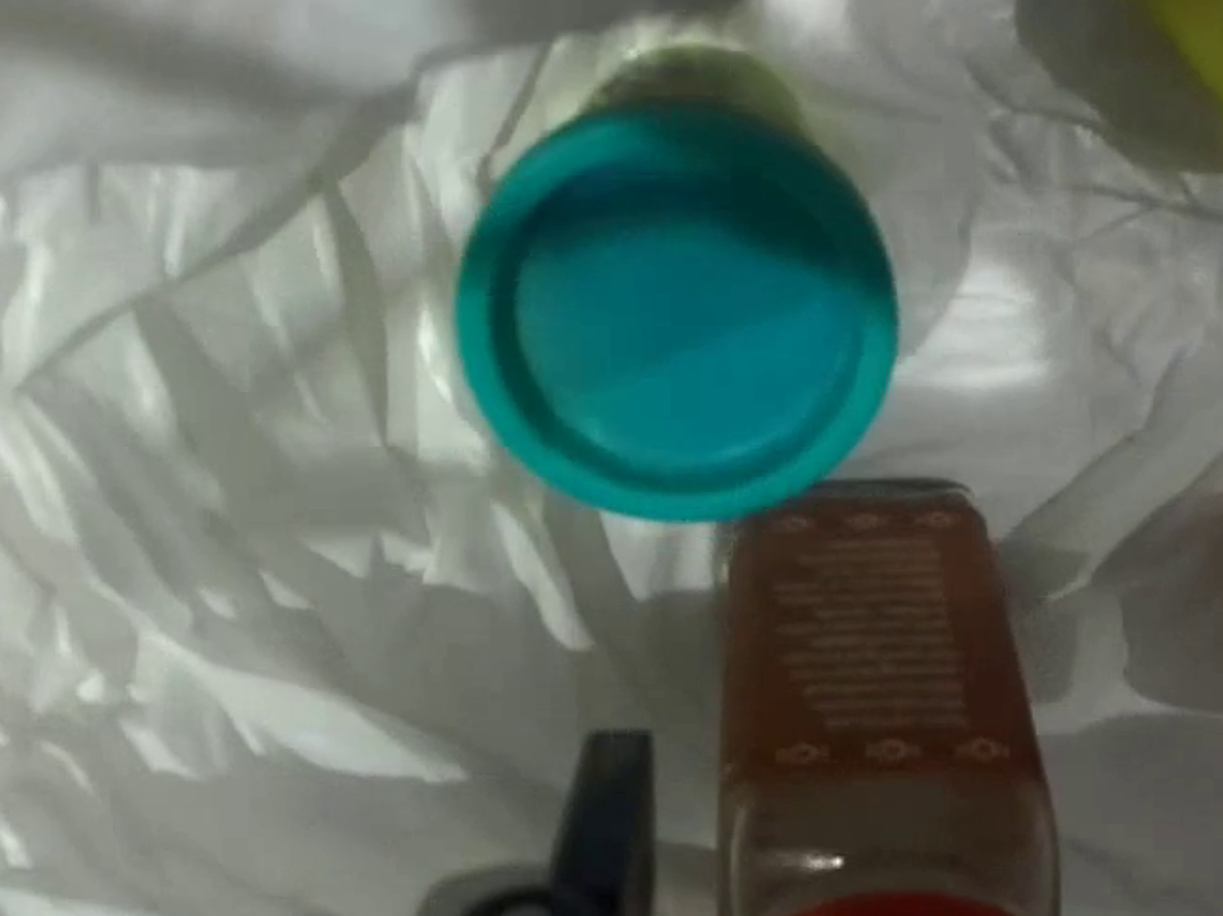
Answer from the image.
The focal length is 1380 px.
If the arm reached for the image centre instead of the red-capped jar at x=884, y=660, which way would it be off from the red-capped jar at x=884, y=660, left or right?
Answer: left
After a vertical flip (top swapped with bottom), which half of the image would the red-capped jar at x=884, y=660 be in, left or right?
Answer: right
